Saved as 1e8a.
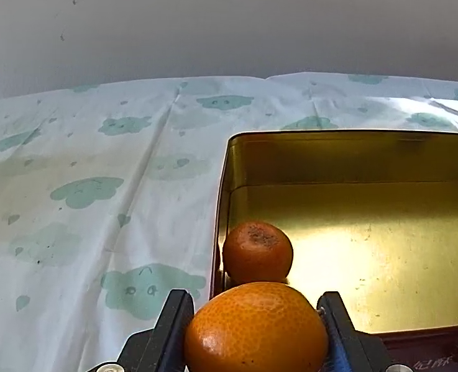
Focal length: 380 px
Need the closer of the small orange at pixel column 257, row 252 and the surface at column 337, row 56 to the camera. the small orange at pixel column 257, row 252
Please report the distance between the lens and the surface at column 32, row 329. 205 millimeters
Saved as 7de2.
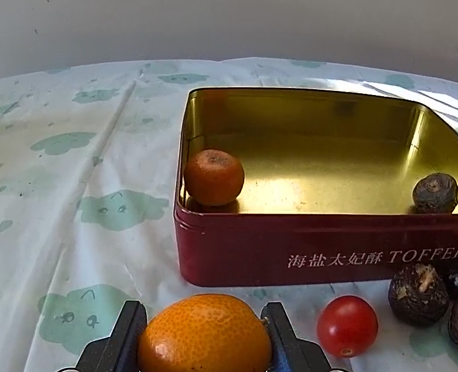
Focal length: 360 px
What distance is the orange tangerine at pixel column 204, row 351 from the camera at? 86 millimeters
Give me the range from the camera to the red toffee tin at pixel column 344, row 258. 184 millimeters
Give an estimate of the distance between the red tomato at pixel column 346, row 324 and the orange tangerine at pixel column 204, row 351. 89 millimeters
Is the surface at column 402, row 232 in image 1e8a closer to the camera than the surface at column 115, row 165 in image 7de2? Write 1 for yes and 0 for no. 1
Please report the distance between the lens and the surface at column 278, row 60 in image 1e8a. 629 millimeters
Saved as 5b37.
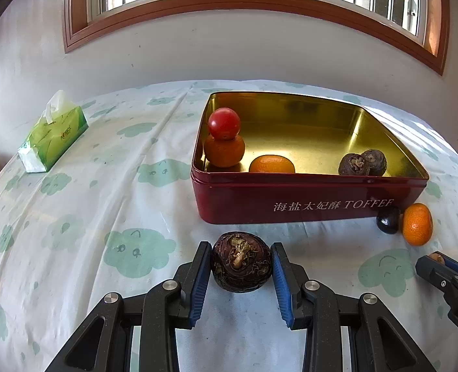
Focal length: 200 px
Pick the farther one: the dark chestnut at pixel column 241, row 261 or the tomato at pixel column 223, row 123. the tomato
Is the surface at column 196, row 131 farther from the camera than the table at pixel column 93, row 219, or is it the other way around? the surface at column 196, row 131
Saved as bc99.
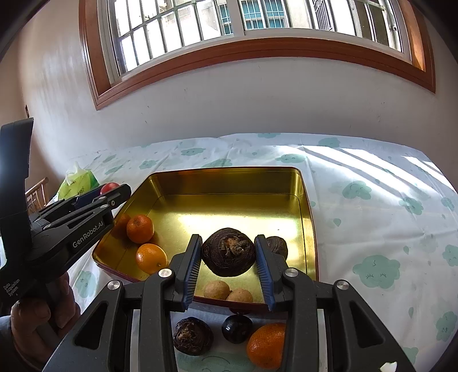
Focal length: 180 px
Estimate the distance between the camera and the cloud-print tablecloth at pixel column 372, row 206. 200 millimeters
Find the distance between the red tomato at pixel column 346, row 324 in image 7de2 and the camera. 148 millimeters
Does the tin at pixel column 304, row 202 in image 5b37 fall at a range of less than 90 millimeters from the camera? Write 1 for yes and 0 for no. 0
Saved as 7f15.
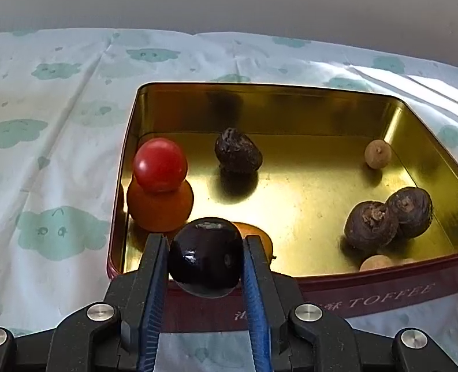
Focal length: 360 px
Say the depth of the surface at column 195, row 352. 168 millimeters
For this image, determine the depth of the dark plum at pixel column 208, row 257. 111 millimeters
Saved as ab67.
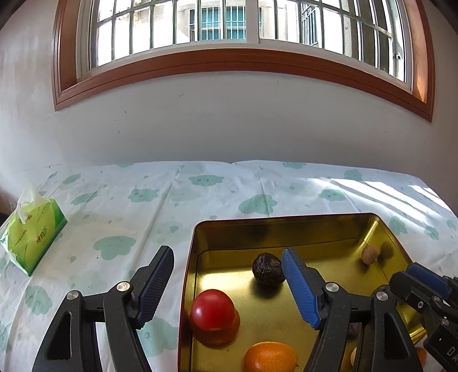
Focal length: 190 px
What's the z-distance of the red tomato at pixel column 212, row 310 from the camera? 102 millimeters
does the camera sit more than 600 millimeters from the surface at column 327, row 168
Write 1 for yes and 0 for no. 0
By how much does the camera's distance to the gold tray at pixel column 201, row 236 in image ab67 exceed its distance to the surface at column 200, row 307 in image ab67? 92 millimeters
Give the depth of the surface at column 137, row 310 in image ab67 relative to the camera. 58 millimeters
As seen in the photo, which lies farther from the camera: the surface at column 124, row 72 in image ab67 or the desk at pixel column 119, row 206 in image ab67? the surface at column 124, row 72 in image ab67
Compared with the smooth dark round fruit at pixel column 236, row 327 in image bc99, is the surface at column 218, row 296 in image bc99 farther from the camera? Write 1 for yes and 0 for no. 1
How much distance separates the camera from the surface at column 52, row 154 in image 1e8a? 388 millimeters
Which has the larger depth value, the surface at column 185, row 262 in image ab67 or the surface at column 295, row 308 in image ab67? the surface at column 185, row 262 in image ab67
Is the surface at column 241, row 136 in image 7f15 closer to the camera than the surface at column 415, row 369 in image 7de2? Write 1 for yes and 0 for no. 0
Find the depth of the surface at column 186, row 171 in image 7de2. 238 millimeters
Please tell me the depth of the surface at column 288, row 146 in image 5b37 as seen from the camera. 240 millimeters
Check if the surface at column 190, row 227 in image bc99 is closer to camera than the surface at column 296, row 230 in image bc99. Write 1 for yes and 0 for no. 0
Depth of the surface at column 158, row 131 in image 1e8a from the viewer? 404 millimeters
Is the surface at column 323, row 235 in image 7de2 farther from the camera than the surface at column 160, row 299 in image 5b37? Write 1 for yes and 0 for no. 1
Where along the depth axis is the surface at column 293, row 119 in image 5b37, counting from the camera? 277 millimeters
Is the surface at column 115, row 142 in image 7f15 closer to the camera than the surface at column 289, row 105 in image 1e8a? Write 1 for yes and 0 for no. 1
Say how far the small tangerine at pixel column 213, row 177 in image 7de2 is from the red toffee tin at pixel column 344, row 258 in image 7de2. 101 millimeters
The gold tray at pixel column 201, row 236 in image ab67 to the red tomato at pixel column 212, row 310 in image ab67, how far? 98 millimeters
